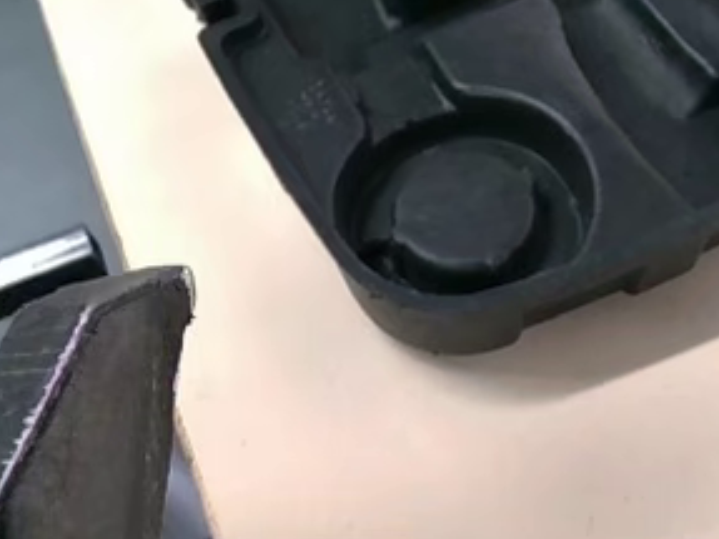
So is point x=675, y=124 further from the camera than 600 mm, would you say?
no
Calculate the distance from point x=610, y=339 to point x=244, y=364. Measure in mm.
The real-world distance between point x=610, y=339 and point x=244, y=364 is approximately 84 mm.
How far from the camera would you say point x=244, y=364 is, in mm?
Point x=244, y=364 appears at a camera distance of 234 mm.
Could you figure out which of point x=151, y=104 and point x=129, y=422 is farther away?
Checking point x=151, y=104 against point x=129, y=422, the farther from the camera turns out to be point x=151, y=104.
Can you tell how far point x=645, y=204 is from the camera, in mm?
Point x=645, y=204 lies at roughly 213 mm from the camera.
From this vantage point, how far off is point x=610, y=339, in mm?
Along the camera's viewing axis, point x=610, y=339 is 224 mm out.
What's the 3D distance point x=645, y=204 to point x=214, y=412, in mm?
Going straight from point x=645, y=204 to point x=214, y=412 covers 107 mm.
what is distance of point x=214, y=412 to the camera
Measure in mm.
The scene depth at point x=214, y=412 is 229 mm.
